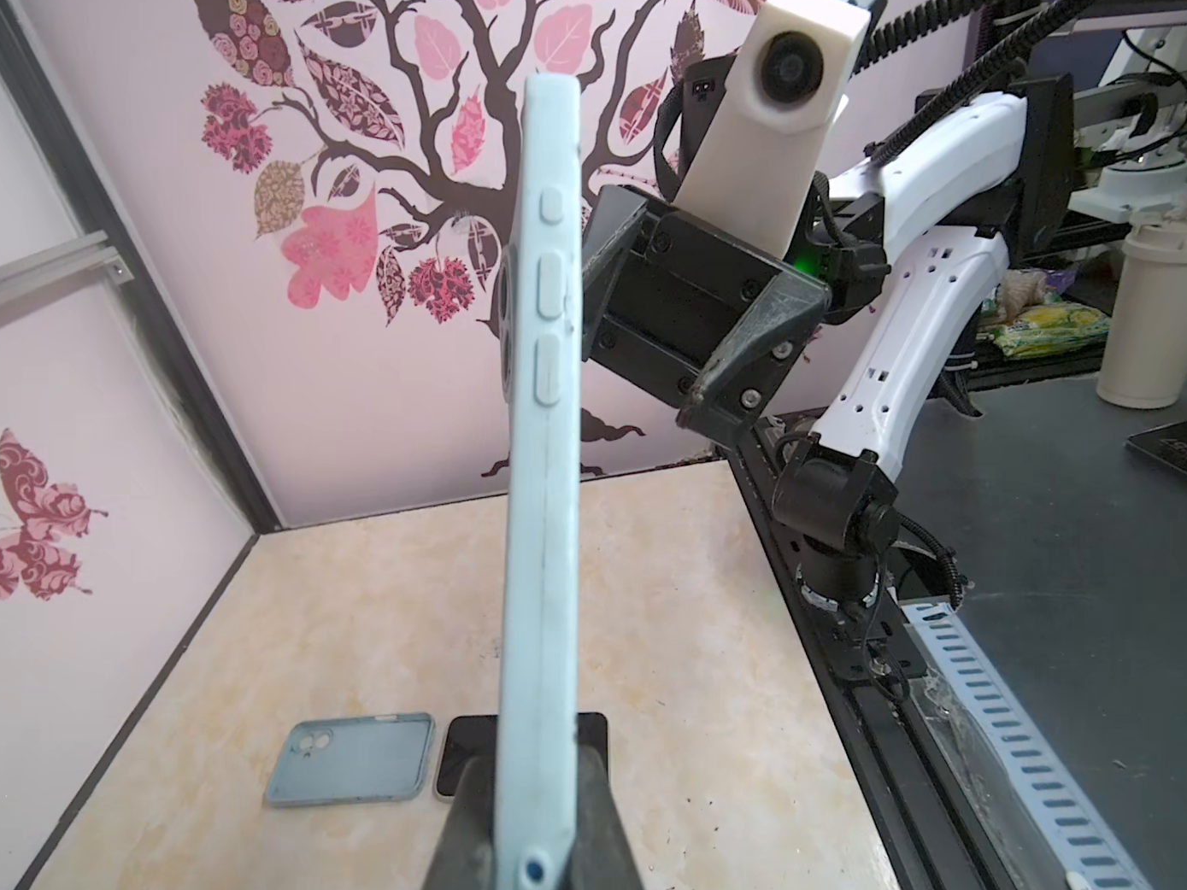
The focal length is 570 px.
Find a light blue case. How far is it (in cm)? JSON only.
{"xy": [345, 759], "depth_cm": 53.8}
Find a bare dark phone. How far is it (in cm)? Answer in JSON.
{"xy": [471, 738], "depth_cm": 51.7}
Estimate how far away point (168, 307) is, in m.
0.805
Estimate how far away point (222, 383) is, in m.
0.858
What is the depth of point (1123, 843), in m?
0.355
